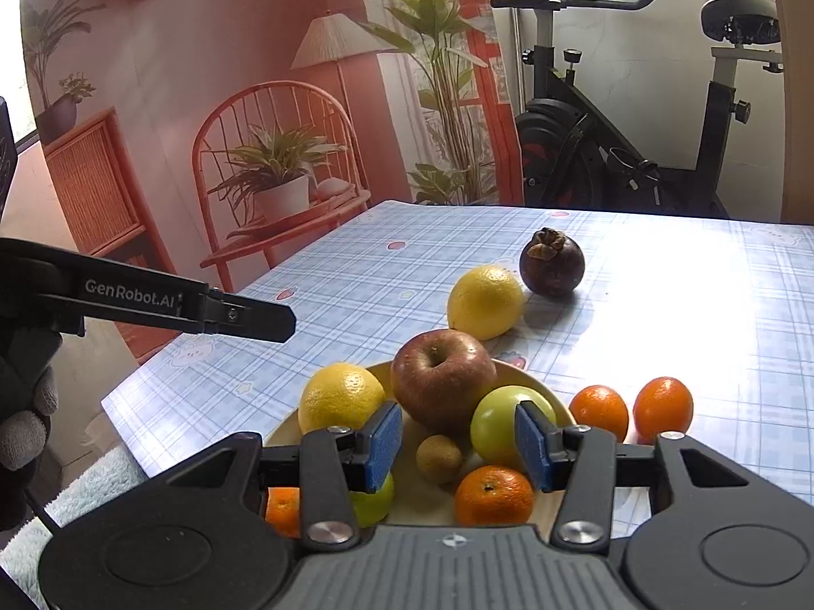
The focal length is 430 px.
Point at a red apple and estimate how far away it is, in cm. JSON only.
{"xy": [443, 372], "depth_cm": 23.4}
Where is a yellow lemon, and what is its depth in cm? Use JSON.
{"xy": [487, 297], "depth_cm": 32.1}
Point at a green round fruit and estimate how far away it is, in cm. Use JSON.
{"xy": [370, 506], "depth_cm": 19.7}
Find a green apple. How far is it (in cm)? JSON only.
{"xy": [493, 416], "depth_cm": 21.3}
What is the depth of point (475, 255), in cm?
49.7
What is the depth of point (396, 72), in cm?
98.9
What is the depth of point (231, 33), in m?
0.734
